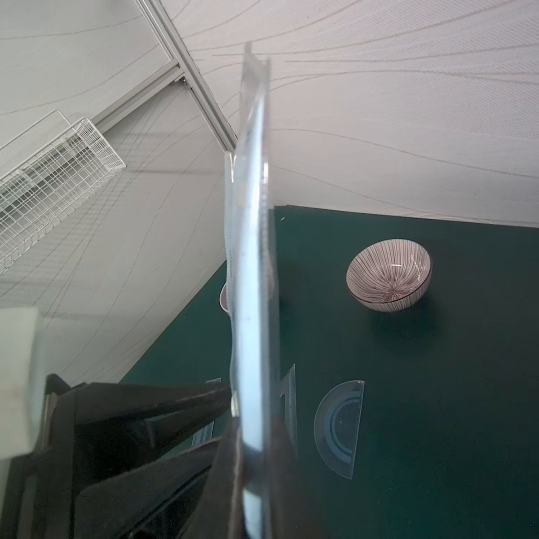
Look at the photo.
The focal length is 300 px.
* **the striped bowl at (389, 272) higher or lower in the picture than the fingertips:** Higher.
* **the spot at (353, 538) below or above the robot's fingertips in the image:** Below.
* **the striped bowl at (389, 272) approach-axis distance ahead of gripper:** 0.347 m.
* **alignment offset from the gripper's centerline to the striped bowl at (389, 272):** 0.206 m right and 0.131 m down.
